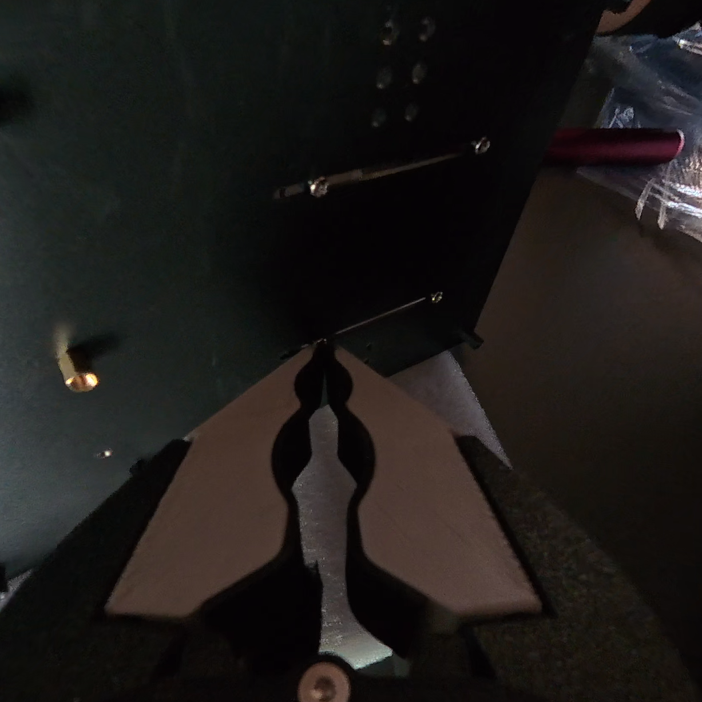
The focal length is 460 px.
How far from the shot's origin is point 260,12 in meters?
0.085

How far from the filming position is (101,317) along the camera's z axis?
101 millimetres

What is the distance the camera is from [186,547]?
6.9cm

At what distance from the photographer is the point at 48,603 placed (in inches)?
2.33

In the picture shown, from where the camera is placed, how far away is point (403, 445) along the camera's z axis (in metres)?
0.092

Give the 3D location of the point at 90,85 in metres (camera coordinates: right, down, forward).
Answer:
(-0.042, -0.042, 0.077)

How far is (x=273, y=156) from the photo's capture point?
0.103m

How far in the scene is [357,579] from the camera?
71 mm

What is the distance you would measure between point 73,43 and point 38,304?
47 millimetres

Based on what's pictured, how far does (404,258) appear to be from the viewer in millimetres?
152

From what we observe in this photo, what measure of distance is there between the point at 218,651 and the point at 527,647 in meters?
0.040

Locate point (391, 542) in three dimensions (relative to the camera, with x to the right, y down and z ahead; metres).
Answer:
(0.006, 0.031, 0.071)

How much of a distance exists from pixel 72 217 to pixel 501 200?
129 mm

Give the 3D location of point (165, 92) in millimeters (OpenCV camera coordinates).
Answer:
(-33, -44, 84)

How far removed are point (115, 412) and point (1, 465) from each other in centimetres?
2.9

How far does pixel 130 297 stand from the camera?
0.103m
